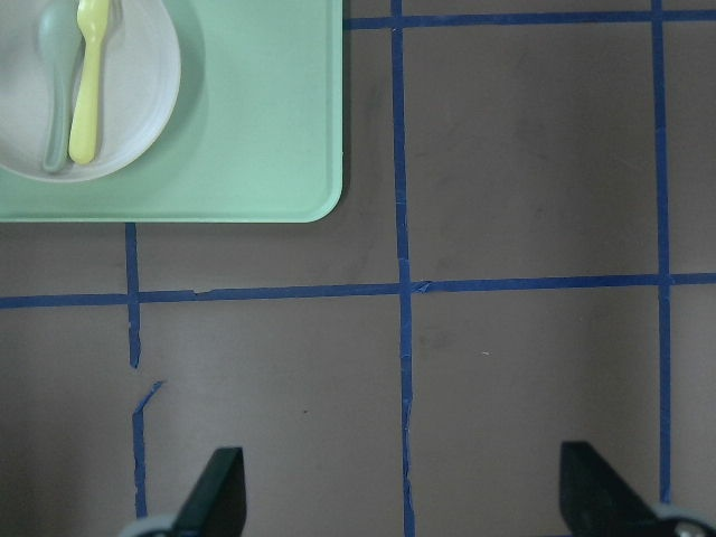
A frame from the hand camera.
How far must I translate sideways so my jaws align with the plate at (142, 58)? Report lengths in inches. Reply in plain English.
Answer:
The off-center distance of the plate at (142, 58) from the gripper centerline is 8.1 in to the left.
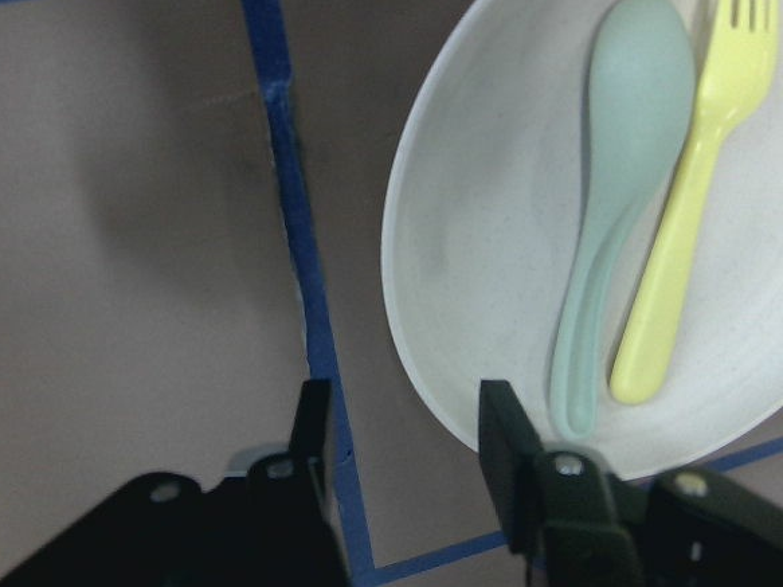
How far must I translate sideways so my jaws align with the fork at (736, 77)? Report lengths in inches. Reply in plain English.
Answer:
The off-center distance of the fork at (736, 77) from the gripper centerline is 4.1 in to the right.
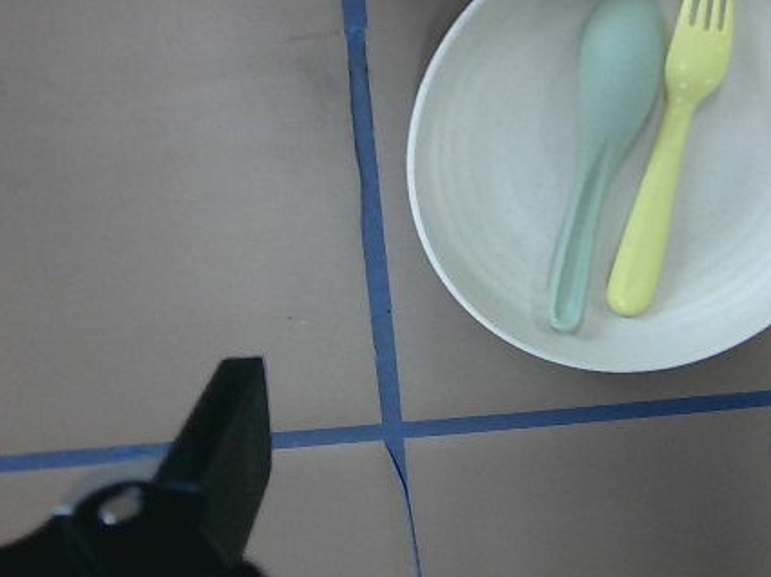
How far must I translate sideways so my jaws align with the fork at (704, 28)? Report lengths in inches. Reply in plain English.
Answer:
The off-center distance of the fork at (704, 28) from the gripper centerline is 3.3 in to the right.
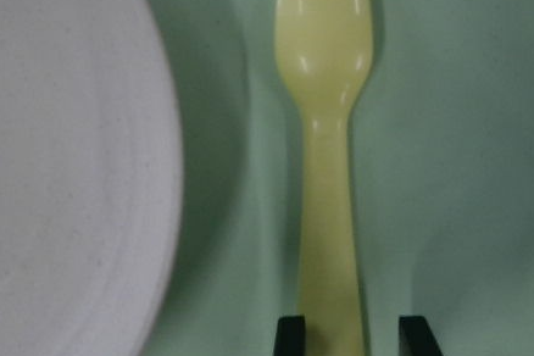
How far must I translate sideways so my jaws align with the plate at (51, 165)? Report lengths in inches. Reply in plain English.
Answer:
The off-center distance of the plate at (51, 165) from the gripper centerline is 3.3 in to the left.
